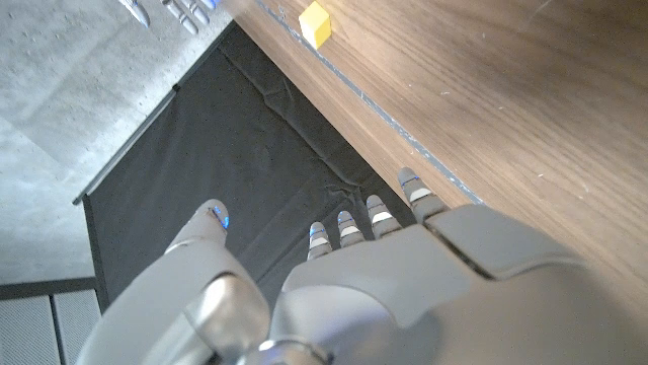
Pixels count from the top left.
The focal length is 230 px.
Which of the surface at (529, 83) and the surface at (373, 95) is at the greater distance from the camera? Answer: The surface at (373, 95).
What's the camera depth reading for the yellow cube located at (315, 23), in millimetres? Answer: 236 mm.
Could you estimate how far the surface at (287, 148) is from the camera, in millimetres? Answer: 629 mm.
